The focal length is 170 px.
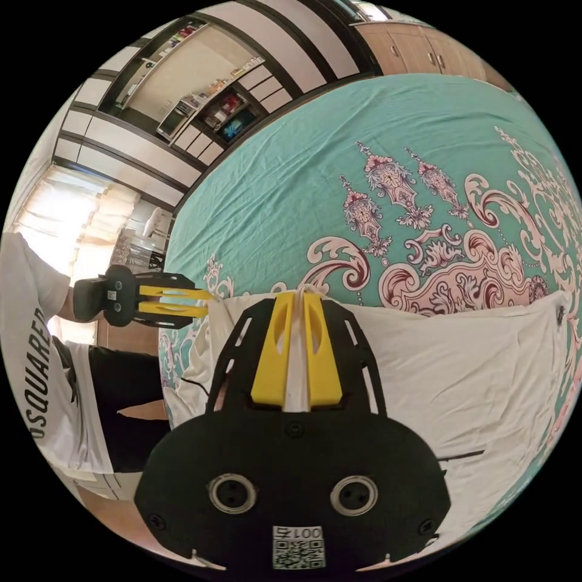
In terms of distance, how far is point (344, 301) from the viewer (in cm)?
17.0

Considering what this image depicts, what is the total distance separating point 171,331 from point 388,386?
0.474 m

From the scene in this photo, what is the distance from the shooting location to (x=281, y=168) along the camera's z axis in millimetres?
265

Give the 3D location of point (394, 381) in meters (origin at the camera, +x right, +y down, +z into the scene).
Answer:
(0.092, 0.075, 0.125)

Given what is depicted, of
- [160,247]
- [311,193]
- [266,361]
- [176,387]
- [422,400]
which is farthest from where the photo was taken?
[160,247]

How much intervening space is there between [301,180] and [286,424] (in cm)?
29.3

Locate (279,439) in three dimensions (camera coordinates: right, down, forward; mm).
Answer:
(-4, 44, 42)

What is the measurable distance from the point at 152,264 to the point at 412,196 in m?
2.557

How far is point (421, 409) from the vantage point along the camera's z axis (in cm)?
10.6

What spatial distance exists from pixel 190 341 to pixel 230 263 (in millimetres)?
194

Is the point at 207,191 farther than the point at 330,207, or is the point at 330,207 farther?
the point at 207,191

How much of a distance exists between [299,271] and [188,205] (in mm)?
584

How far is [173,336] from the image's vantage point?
1.203 ft

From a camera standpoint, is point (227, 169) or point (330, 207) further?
point (227, 169)

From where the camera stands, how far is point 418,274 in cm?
13.6

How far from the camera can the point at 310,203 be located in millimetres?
216

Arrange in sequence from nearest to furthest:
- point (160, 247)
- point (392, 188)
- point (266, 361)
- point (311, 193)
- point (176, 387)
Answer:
point (266, 361) → point (392, 188) → point (311, 193) → point (176, 387) → point (160, 247)

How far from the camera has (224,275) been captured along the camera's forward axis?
293 mm

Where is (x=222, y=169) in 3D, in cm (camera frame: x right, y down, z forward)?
(-22.4, -40.5, 42.0)

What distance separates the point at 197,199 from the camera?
1.509ft

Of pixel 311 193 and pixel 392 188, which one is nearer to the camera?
pixel 392 188

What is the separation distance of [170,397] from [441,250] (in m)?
0.537

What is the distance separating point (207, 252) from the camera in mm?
343
